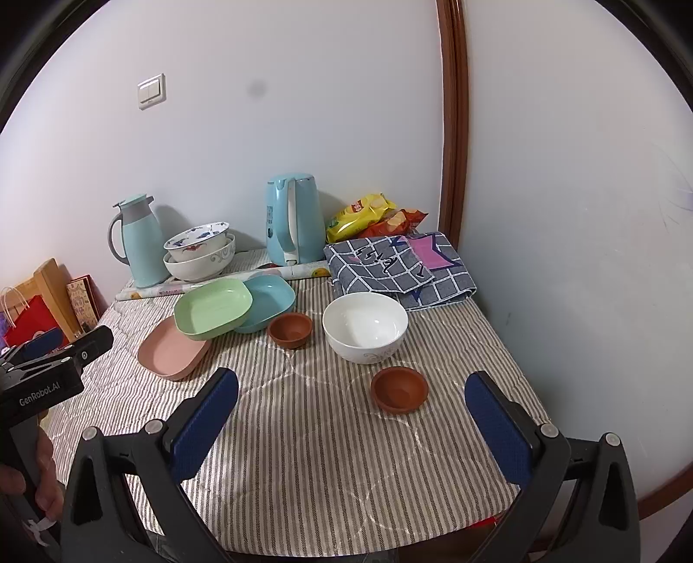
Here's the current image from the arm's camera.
Is the point at 271,370 more in the foreground than the point at 275,173? (Y/N) Y.
I'd like the distance from the camera to the point at 451,221. Answer in a sentence. It's 72.8 cm away.
Would you say the point at 299,231 lies more than 30 cm from where the camera is? (Y/N) Y.
The point at 371,86 is how far from the camera? Answer in a sentence. The point at 371,86 sits about 52.4 cm away.
